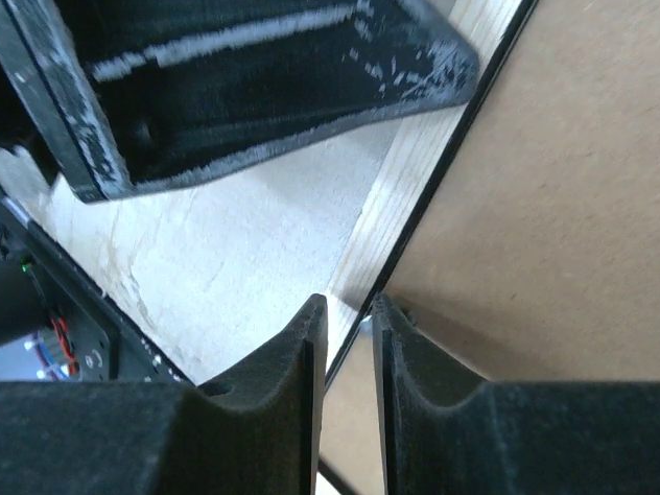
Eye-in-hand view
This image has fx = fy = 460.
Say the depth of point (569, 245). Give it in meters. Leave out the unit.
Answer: 0.115
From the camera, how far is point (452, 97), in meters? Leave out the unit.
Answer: 0.105
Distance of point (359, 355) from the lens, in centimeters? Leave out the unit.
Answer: 17.6
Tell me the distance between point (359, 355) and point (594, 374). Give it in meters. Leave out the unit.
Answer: 0.083
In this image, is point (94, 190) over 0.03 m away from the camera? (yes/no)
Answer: yes
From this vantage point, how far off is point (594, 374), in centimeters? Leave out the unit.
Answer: 12.1
